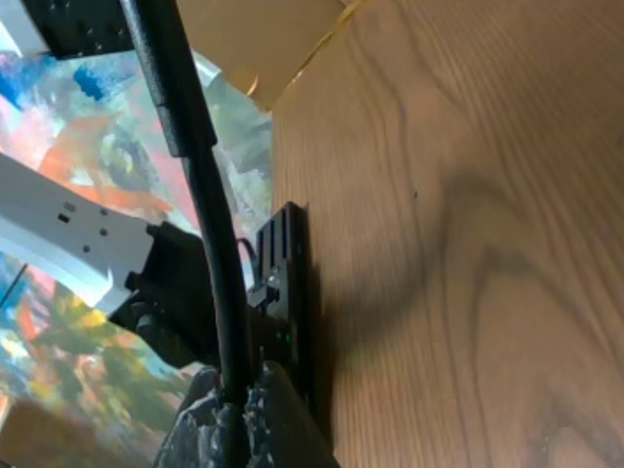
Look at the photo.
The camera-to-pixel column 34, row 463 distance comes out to 1638 millimetres.
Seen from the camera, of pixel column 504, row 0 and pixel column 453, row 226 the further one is pixel column 504, row 0.
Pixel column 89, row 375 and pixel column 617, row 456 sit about 1383 millimetres from each other.
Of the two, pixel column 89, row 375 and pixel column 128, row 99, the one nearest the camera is pixel column 128, row 99.
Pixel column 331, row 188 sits 631 millimetres from the camera.
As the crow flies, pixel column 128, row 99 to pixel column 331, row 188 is 505 millimetres.
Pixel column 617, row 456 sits 275 millimetres from the camera.
